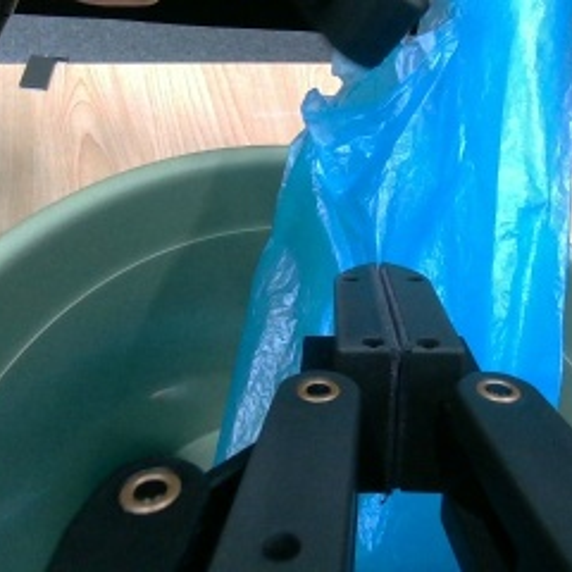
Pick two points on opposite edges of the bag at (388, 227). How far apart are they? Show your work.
True span ≈ 7.9 cm
Endpoints: (275, 221), (566, 238)
Apparent span = √((566 - 275)² + (238 - 221)²) = 291 px
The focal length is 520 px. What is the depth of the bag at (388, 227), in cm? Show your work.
Depth = focal length · true span / apparent span = 520 · 7.9 / 291 = 14.1 cm
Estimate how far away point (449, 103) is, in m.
0.137
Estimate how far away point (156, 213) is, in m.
0.158
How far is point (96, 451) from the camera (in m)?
0.198
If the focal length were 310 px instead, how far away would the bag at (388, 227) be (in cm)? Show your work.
Depth = focal length · true span / apparent span = 310 · 7.9 / 291 = 8.4 cm
